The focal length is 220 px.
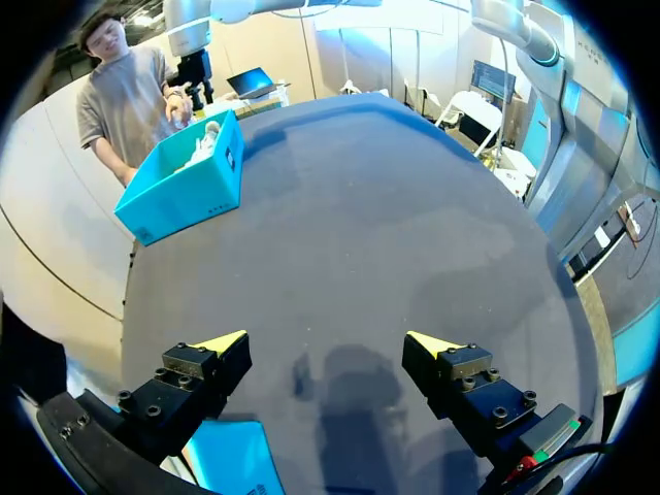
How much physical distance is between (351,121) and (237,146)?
37.8cm

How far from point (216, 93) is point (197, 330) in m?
2.489

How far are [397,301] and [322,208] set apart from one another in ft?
0.723

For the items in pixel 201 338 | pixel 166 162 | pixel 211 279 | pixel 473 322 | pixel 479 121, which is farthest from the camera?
pixel 479 121

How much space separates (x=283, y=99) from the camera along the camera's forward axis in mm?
1355

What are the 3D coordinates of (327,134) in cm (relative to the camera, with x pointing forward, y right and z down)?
(59.2, -0.3, -35.6)

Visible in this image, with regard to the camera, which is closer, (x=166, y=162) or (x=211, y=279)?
(x=211, y=279)

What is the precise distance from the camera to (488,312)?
256mm

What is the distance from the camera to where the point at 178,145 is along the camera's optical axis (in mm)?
560

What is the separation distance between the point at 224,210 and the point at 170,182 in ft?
0.463

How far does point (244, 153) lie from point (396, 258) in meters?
0.553

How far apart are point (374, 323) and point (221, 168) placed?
15.32 inches

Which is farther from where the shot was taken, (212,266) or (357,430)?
(212,266)

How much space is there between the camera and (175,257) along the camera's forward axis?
1.274ft

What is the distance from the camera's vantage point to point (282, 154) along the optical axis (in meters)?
0.551

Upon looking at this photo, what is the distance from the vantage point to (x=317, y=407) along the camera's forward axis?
0.729 ft

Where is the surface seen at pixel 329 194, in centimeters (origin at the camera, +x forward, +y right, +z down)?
(42.9, 0.2, -11.7)

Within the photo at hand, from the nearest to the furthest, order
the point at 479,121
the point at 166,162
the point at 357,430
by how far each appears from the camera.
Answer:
the point at 357,430 < the point at 166,162 < the point at 479,121

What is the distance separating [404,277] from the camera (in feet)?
1.018

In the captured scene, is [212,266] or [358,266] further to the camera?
[212,266]

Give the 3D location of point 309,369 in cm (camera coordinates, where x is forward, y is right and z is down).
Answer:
(25.3, -2.4, 15.2)

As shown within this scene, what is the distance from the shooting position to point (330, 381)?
24.2 centimetres

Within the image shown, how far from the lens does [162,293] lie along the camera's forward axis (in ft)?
1.118
